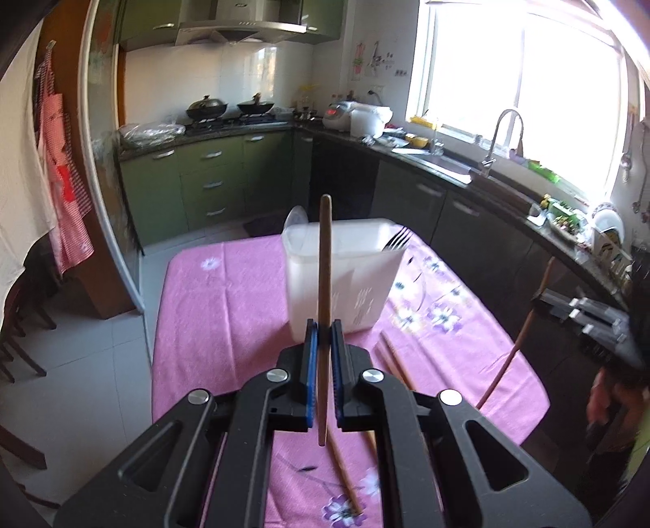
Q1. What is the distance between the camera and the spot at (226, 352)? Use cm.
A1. 32.2 cm

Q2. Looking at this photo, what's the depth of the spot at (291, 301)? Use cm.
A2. 29.5 cm

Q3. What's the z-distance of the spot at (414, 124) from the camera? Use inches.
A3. 56.5 in

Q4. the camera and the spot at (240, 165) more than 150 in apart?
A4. no

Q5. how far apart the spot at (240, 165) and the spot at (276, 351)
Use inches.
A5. 64.1 in

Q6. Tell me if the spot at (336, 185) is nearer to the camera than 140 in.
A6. yes

